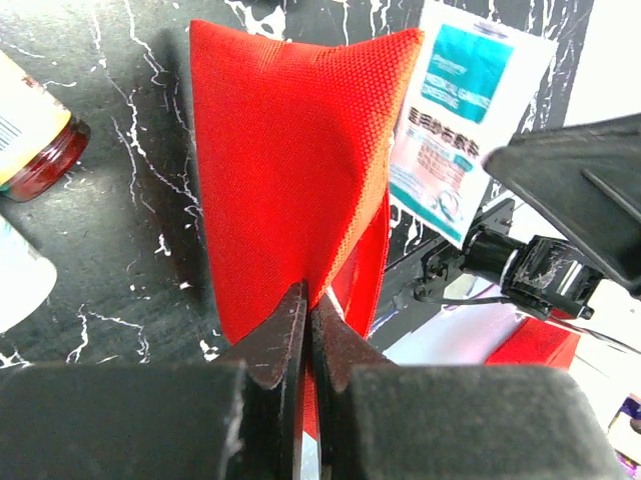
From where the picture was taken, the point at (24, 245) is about 6.7 in away.
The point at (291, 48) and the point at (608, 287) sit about 16.6 in from each other.
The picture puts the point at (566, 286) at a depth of 16.1 in.
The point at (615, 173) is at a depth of 5.9 in.
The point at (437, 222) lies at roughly 8.0 in from the camera.
